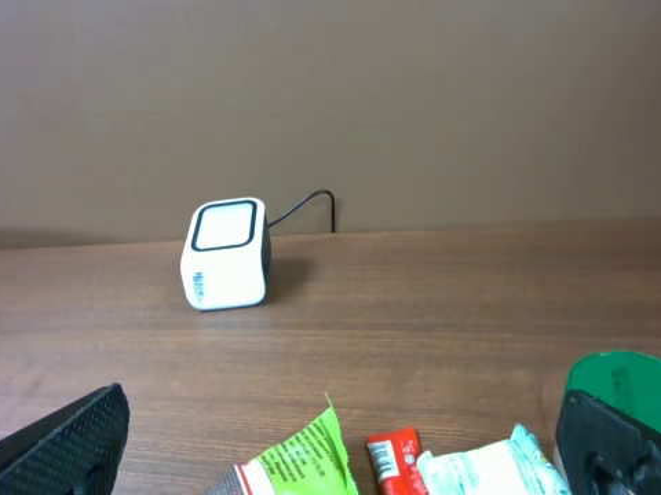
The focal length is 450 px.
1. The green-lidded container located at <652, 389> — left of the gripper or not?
No.
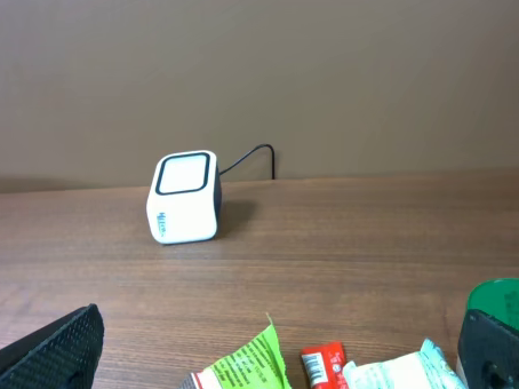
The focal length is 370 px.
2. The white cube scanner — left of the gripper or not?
Yes.
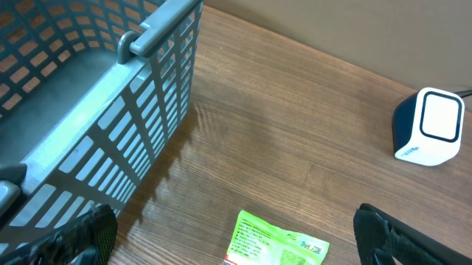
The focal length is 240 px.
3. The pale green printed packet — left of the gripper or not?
No.
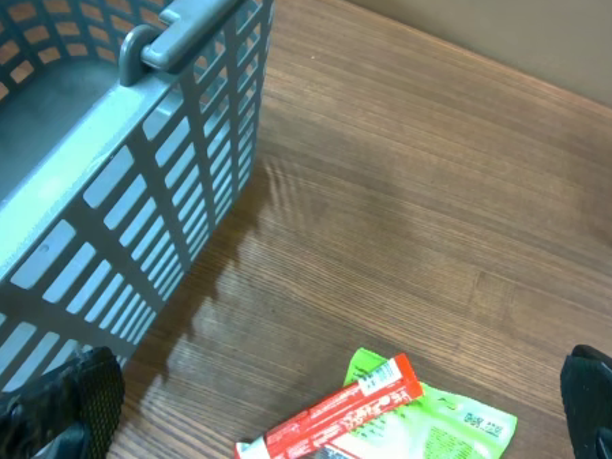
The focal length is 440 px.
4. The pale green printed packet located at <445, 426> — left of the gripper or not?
No.
